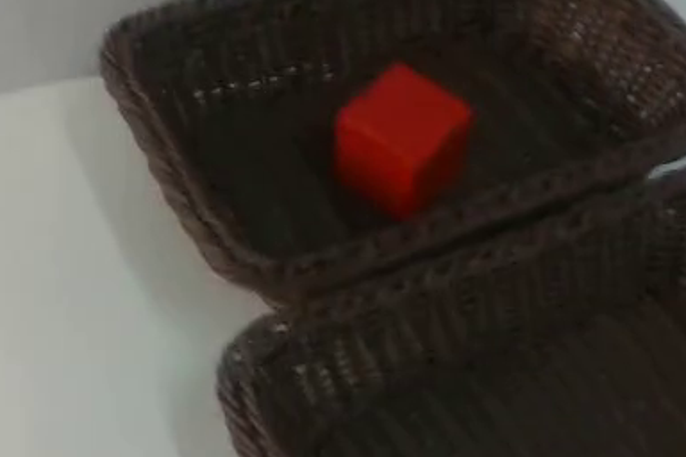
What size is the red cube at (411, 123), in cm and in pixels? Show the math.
True span ≈ 6.6 cm
Edge pixels: (365, 195), (437, 84)
Span in the image = √((437 − 365)² + (195 − 84)²) = 132 px
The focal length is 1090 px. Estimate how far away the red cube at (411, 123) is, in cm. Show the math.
Depth = focal length × true span ÷ span in the image = 1090 × 6.6 ÷ 132 = 54.5 cm
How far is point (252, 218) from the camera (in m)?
0.56
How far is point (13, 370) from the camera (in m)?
0.52
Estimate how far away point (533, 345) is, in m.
0.54
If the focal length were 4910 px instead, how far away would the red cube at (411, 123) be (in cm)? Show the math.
Depth = focal length × true span ÷ span in the image = 4910 × 6.6 ÷ 132 = 245.5 cm
